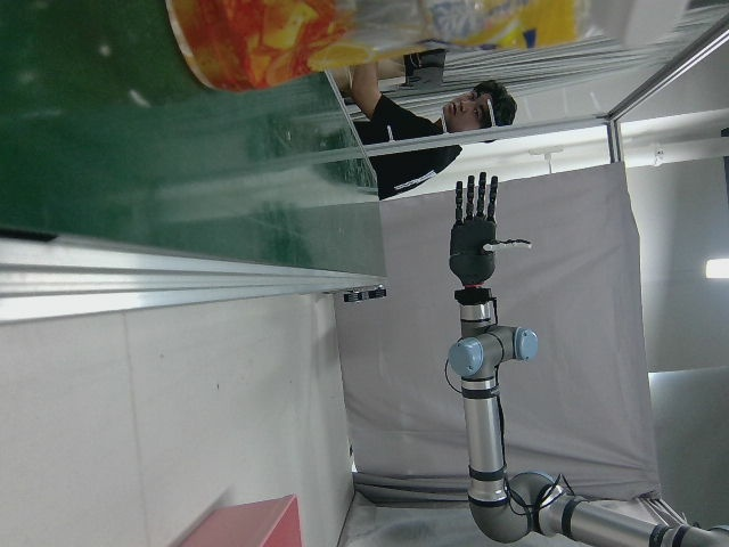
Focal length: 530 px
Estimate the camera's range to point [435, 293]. approximately 1696 millimetres
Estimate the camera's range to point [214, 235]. approximately 242 millimetres
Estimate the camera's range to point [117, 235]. approximately 164 millimetres
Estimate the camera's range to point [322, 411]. approximately 1377 millimetres
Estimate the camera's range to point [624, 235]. approximately 1604 millimetres
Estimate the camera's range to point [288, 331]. approximately 1133 millimetres
